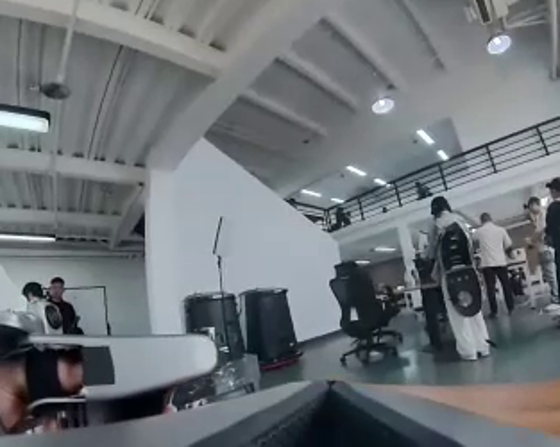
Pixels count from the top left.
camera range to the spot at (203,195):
3.90 m
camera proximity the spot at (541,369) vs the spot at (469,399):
the spot at (469,399)
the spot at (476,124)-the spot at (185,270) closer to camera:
the spot at (185,270)
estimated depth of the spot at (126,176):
3.28 m
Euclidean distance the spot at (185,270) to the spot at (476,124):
7.00 m
